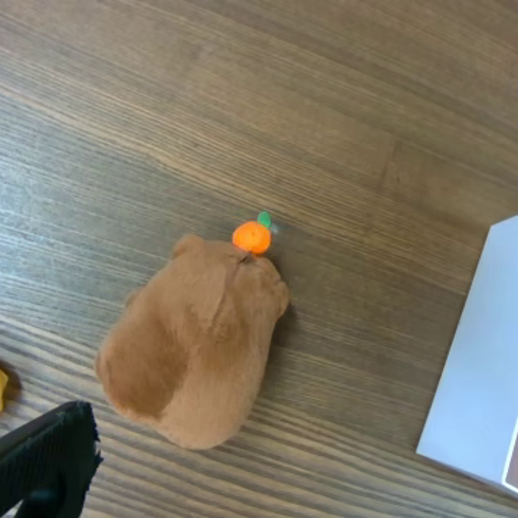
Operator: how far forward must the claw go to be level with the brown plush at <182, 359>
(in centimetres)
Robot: 10.4 centimetres
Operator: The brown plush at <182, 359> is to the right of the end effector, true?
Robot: No
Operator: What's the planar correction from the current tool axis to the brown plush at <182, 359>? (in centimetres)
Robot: Left by 6.5 centimetres, then down by 6.5 centimetres
